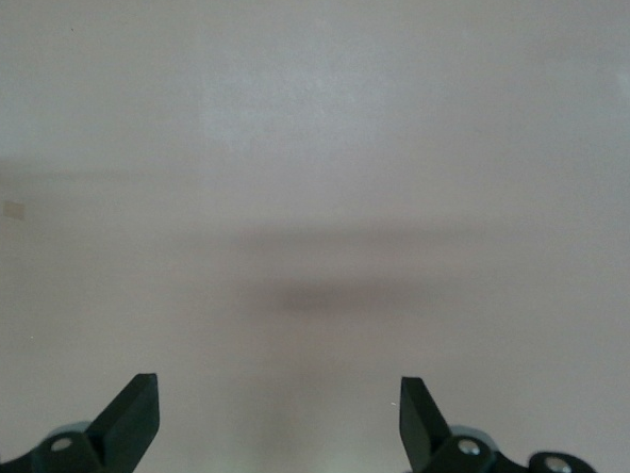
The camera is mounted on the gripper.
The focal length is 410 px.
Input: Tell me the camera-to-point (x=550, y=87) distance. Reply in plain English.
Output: Around 53.6 centimetres.
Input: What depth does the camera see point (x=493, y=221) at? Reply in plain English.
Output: About 57.2 centimetres from the camera.
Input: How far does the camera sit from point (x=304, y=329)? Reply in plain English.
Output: Estimated at 60.6 centimetres.
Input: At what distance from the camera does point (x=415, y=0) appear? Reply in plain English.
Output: It's about 51.7 centimetres away.
